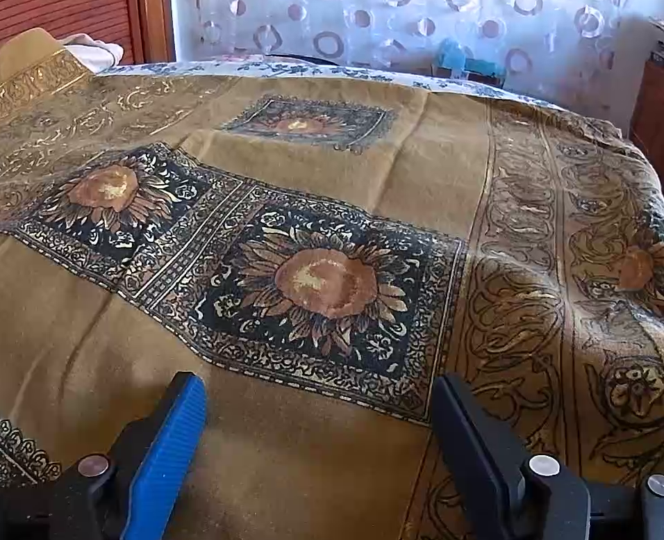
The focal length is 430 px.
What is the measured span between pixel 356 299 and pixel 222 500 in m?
0.074

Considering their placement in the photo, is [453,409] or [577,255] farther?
[577,255]

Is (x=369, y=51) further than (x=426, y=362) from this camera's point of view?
Yes

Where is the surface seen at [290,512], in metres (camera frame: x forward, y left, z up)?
(0.088, 0.009, -0.056)

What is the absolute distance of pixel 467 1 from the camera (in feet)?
5.408

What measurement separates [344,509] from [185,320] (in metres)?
0.076

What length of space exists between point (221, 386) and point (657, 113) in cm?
211.4

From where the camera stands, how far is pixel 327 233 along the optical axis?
160 millimetres

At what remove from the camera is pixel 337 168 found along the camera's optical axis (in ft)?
0.642

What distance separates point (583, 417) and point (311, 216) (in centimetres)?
12.1

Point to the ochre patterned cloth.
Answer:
(321,279)

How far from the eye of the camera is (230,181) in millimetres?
183

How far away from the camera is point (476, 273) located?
0.467 feet

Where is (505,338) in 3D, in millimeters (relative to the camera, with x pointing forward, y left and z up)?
(120, -52, -20)

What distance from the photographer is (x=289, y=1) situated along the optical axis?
184.8 centimetres

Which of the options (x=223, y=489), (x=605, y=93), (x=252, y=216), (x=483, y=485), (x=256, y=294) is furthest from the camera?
(x=605, y=93)

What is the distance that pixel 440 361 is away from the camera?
0.119 m

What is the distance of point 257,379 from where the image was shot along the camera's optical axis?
0.383 feet
